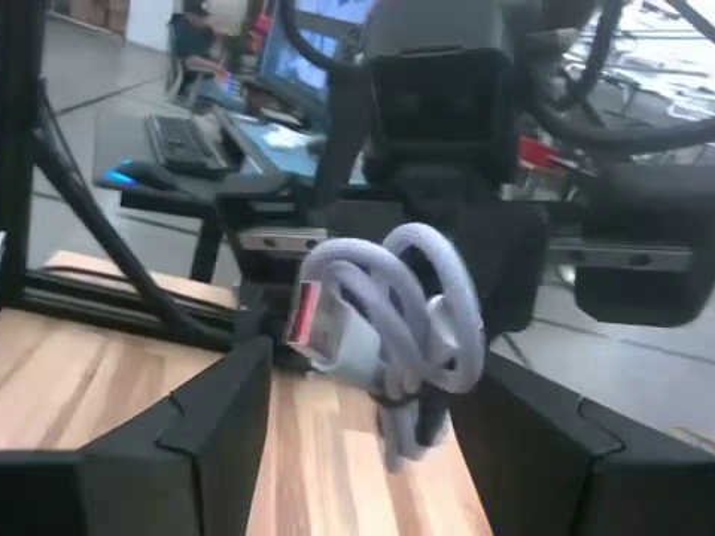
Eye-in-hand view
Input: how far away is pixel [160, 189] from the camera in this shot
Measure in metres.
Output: ~0.967 m
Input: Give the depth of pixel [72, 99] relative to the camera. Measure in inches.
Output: ~156.0 in
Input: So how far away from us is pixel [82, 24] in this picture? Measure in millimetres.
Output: ~5593 mm
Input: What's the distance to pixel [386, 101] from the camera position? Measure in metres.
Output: ~0.180 m
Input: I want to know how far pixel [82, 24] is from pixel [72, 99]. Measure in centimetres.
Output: ~239.0 cm
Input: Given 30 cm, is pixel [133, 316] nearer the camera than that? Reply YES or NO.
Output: NO
